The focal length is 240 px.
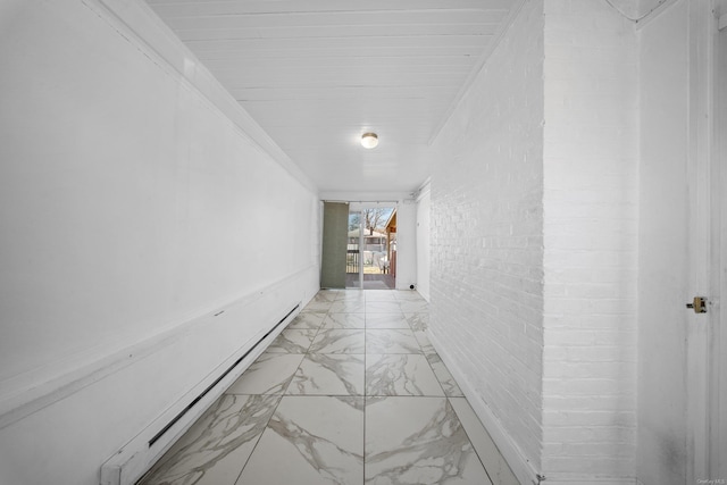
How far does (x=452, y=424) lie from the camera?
1667 millimetres

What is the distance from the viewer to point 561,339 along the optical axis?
1137 mm

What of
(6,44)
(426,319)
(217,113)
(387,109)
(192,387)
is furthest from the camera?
(426,319)

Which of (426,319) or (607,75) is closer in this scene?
(607,75)

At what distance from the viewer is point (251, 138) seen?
2529mm

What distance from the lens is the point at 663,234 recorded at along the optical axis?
1061 millimetres

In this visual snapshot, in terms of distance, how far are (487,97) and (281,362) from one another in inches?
114

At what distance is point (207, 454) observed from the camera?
142 centimetres

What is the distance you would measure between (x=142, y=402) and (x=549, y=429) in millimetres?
2028

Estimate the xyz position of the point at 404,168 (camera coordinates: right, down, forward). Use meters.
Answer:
(0.72, -1.29, 4.27)

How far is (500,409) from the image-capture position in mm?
1474

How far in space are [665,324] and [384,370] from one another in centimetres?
190

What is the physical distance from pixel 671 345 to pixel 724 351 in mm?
126

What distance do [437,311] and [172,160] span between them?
266 cm

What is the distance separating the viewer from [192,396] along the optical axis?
5.30 feet

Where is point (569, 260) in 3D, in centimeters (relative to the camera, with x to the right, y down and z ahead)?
(96, 8, 114)

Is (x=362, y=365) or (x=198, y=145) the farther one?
(x=362, y=365)

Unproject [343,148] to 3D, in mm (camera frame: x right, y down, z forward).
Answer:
(-272, -1292, 3350)

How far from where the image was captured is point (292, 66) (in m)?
1.76

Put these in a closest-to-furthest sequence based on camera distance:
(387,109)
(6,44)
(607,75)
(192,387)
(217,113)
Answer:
(6,44) < (607,75) < (192,387) < (217,113) < (387,109)

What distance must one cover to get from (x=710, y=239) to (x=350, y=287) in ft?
19.8

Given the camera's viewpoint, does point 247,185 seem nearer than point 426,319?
Yes

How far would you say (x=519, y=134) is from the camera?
131cm
